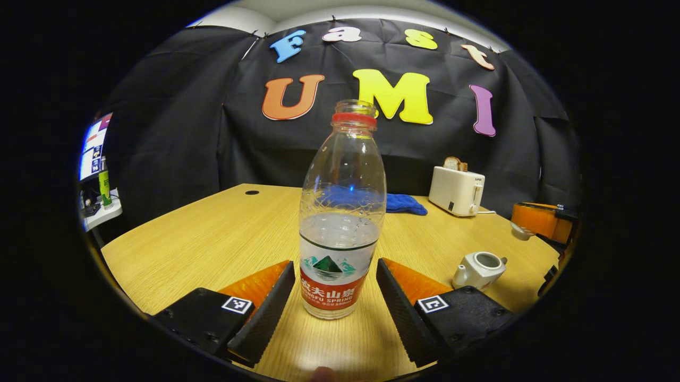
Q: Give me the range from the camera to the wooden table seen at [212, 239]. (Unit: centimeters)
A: 23.8 cm.
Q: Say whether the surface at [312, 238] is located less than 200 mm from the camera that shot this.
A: Yes.
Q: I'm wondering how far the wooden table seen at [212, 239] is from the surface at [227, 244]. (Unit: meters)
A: 0.040 m.
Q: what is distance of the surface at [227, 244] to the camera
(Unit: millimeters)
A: 233 mm.
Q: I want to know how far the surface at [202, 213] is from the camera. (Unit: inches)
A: 13.2 in.
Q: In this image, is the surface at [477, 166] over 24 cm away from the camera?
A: Yes.
